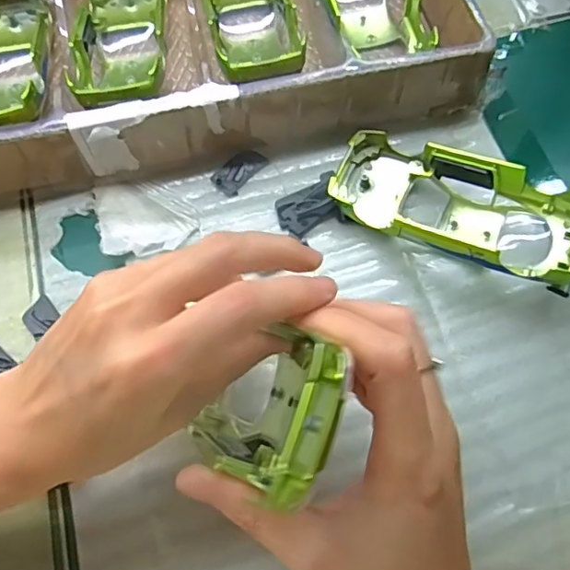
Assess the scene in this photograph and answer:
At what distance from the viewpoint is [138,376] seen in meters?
0.176

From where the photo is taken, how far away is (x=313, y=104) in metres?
0.308

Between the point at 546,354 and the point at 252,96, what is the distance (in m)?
0.203

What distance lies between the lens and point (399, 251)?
0.316 m

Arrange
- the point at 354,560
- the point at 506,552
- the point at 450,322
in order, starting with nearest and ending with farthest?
the point at 354,560 < the point at 506,552 < the point at 450,322

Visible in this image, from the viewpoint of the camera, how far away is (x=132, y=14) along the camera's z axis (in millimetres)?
363

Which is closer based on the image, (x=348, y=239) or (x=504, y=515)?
(x=504, y=515)

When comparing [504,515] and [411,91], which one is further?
[411,91]

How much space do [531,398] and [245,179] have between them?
19.1cm

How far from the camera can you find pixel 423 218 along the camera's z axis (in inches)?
12.77

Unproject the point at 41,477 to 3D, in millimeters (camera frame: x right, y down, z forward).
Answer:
(-87, 68, 208)

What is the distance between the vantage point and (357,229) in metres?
0.319

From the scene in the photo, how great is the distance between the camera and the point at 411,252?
31.5cm

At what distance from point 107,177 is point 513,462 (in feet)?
0.859

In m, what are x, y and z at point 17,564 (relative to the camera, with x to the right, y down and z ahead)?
(-0.121, 0.124, 0.266)

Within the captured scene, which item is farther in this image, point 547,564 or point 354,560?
point 547,564

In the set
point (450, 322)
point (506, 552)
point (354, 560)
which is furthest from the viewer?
point (450, 322)

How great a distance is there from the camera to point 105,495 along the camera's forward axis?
27.3 cm

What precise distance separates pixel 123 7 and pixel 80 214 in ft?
0.518

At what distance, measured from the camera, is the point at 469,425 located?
0.287 meters

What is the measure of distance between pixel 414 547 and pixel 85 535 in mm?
157

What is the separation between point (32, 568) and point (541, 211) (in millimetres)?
304

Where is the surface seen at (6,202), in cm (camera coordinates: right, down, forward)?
(-16.5, -5.0, 32.3)
